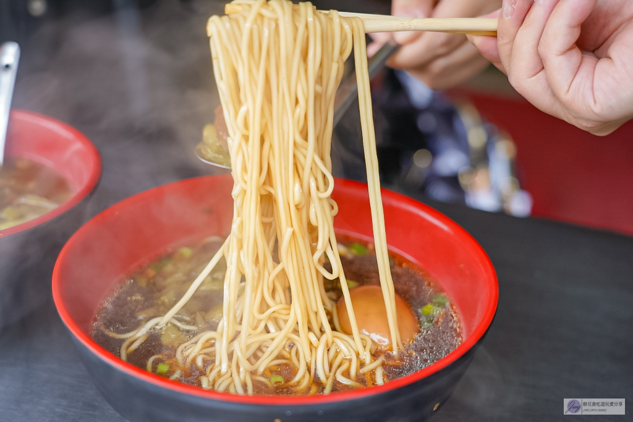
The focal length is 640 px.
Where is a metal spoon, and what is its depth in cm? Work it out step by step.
Pixel: (342, 92)
Edge pixels: (207, 162), (397, 49)
Size in the image = sqrt((397 - 207)^2 + (162 - 49)^2) = 221 px
Physical size: about 13.2 cm
Distance from the camera = focal length * physical size / size in the image = 640 * 13.2 / 221 = 38.2 cm
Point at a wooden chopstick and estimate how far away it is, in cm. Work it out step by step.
Pixel: (410, 22)
Edge pixels: (224, 10), (496, 29)
Size in the image = sqrt((496 - 224)^2 + (29 - 10)^2) = 273 px
Physical size: about 12.2 cm
Distance from the camera = focal length * physical size / size in the image = 640 * 12.2 / 273 = 28.6 cm
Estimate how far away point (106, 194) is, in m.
0.418
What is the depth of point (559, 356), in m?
0.327
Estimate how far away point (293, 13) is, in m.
0.286
